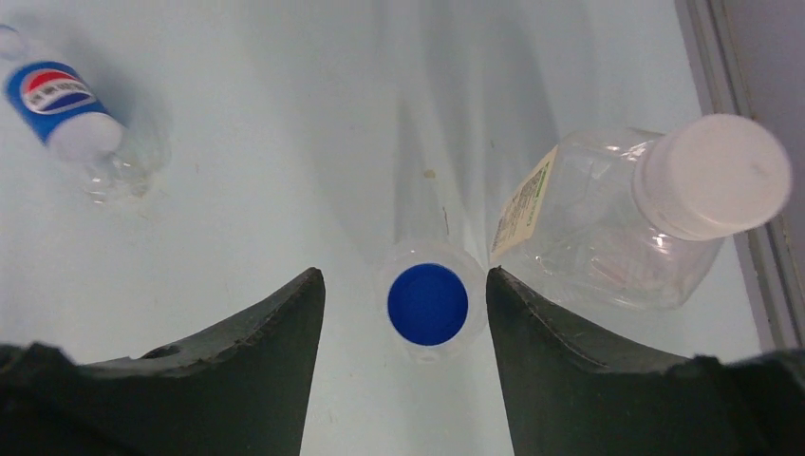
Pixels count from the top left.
Judging by the image, how wide do you think the small round blue plastic cap at (428,303) is? Roughly is fine.
1 in

Is the small round blue plastic cap at (428,303) farther from the camera than the blue-red-white Pepsi label at (48,94), or is it the other way around?
the blue-red-white Pepsi label

How much distance separates the camera from the bottle at (629,203)? Roughly is fine.
6 in

